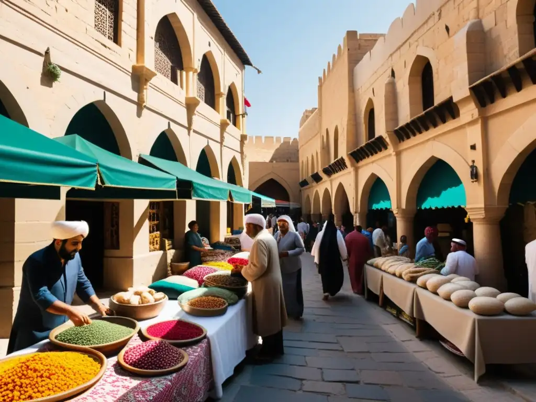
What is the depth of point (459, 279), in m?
4.66
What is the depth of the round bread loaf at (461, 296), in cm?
392.2
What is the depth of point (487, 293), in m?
4.02
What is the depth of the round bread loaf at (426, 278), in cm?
493.8
